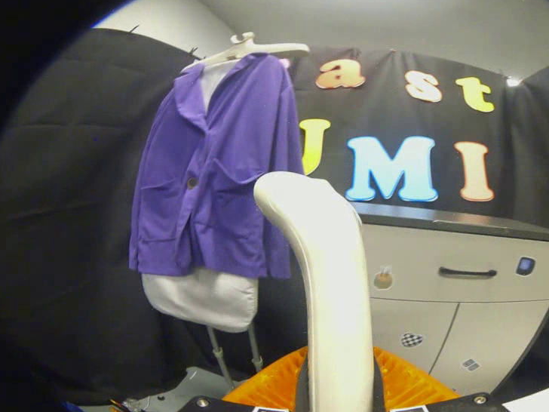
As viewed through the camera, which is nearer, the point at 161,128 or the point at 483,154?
the point at 161,128

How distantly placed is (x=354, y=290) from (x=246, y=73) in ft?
1.881

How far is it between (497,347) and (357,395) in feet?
1.656

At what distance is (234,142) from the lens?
0.483 meters

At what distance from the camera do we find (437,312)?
32.4cm

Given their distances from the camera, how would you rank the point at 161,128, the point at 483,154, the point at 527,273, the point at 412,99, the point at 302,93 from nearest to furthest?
1. the point at 527,273
2. the point at 161,128
3. the point at 483,154
4. the point at 412,99
5. the point at 302,93

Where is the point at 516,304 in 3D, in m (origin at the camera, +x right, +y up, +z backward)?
(0.441, -0.198, -0.255)

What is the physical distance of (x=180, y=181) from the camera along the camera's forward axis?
0.514 meters

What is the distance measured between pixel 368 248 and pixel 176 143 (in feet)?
1.561

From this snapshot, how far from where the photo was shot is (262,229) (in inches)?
18.17

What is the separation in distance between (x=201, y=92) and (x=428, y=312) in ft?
2.454

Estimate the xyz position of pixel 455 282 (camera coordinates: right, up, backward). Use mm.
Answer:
(297, -141, -312)

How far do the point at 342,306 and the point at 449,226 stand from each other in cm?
32.0

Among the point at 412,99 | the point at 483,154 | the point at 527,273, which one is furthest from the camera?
the point at 412,99

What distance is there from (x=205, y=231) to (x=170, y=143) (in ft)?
0.845

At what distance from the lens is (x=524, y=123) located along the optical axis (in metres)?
0.598

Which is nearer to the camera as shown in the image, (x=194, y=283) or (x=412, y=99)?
(x=194, y=283)

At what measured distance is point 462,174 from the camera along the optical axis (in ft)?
2.500

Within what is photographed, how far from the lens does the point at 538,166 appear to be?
0.536 metres

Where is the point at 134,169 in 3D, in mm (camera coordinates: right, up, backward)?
(-658, 214, -1003)

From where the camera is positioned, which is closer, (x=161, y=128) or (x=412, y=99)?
(x=161, y=128)

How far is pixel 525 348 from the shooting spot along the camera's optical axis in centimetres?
22.6

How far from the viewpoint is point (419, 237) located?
1.103 feet
